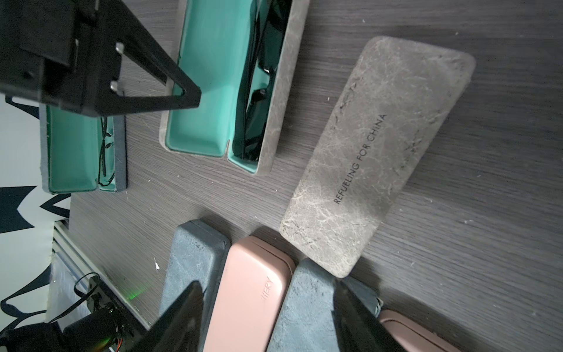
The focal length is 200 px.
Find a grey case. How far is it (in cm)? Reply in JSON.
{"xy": [409, 78], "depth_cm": 12.7}
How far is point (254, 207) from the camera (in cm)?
22.8
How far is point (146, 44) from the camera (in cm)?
12.7
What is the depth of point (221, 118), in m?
0.205
